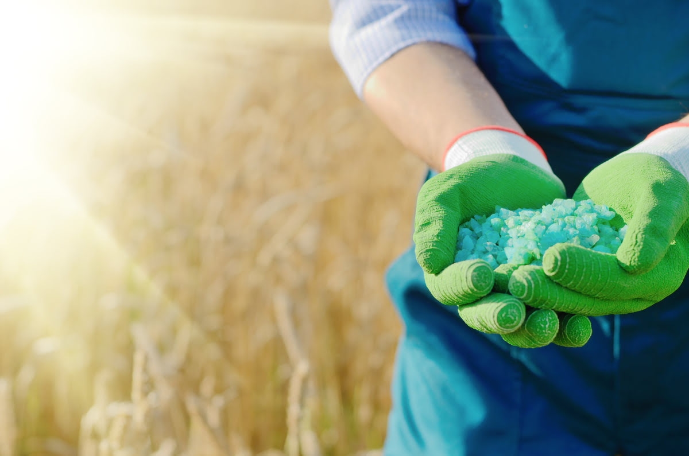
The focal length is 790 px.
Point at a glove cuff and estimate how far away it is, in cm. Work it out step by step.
Location: (492, 146)
Endpoints: (448, 146), (542, 150)
Size in pixels = sqrt((542 - 448)^2 + (150 - 146)^2) = 94 px
Physical size ≈ 8.6 cm
Depth = focal length * physical size / size in pixels = 790 * 8.6 / 94 = 72.3 cm
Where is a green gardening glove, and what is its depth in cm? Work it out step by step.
Location: (467, 198)
Endpoints: (475, 131), (506, 340)
Size in pixels = sqrt((506 - 475)^2 + (340 - 131)^2) = 211 px
Physical size ≈ 16.7 cm
Depth = focal length * physical size / size in pixels = 790 * 16.7 / 211 = 62.5 cm
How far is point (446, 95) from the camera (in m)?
0.770
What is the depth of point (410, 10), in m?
0.820
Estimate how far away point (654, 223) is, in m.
0.567
